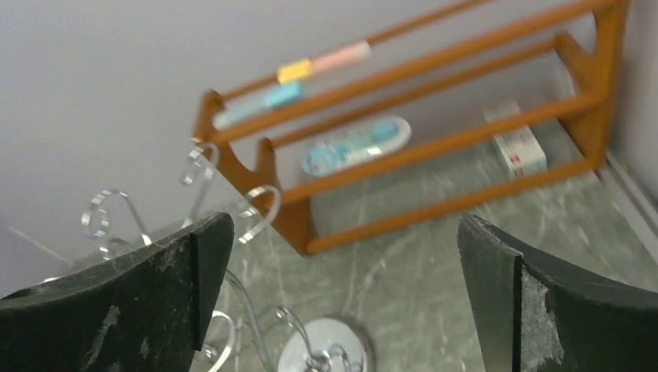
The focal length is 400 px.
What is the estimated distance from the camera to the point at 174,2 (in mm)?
567

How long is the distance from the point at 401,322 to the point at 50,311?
53.5 centimetres

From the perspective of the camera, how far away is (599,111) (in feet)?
1.573

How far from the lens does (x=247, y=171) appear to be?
559 millimetres

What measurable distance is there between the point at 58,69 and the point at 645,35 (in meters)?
0.803

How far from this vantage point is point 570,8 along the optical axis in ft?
1.239

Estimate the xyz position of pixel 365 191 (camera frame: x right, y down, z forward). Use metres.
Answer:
(0.068, 0.009, 0.725)

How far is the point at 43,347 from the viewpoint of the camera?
66 mm

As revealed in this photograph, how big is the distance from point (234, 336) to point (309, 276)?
14.8cm

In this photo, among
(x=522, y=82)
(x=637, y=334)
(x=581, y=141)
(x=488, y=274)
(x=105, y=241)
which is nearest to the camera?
(x=637, y=334)

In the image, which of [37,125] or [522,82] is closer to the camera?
[522,82]

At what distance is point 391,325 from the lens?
1.828 ft

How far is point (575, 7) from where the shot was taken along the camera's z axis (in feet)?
1.233

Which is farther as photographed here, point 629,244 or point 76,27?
point 76,27

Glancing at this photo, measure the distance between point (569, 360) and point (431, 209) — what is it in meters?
0.569

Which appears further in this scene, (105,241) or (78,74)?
(105,241)

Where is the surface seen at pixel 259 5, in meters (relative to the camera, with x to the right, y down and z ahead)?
(-0.099, -0.260, 0.572)

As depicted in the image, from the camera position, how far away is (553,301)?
0.074 meters

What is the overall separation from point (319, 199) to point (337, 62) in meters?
0.343

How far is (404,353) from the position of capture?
52.7 centimetres

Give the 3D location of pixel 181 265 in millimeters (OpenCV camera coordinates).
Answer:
(-40, 22, 113)

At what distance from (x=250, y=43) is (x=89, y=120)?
0.329 m

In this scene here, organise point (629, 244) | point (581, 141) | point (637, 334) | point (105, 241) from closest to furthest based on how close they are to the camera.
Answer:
1. point (637, 334)
2. point (629, 244)
3. point (581, 141)
4. point (105, 241)
